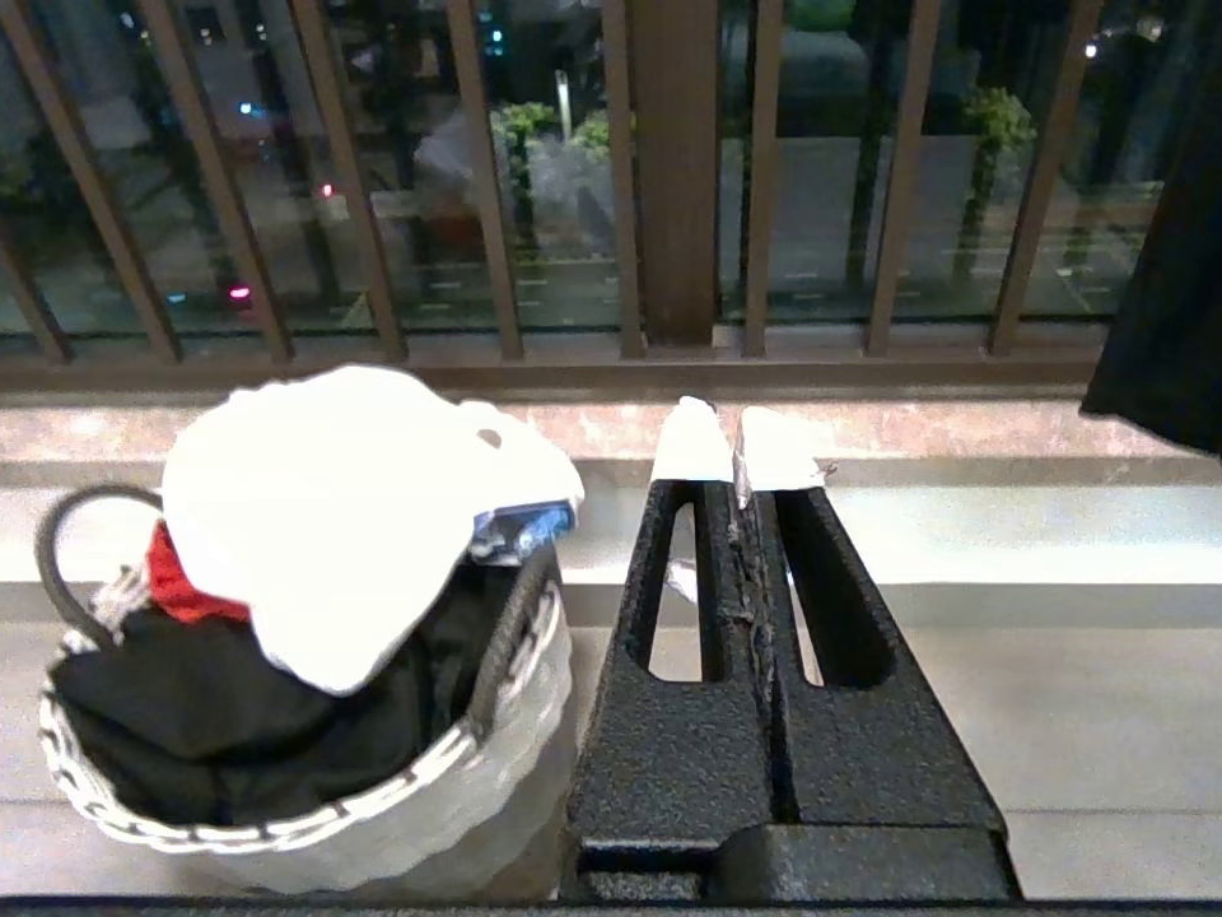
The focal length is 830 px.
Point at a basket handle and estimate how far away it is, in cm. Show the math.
Position in the image: (539, 571)
Opposite edges: (471, 729), (552, 544)
Apparent span = √((552 - 471)² + (729 - 544)²) = 202 px
Real span ≈ 13.0 cm
Distance = focal length · real span / apparent span = 830 · 13.0 / 202 = 53.4 cm
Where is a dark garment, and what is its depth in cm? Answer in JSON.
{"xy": [228, 746], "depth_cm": 56.5}
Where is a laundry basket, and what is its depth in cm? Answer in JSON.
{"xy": [448, 832], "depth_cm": 57.4}
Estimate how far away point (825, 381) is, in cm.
88.3
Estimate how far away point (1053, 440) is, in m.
0.84
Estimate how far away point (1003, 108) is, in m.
0.72
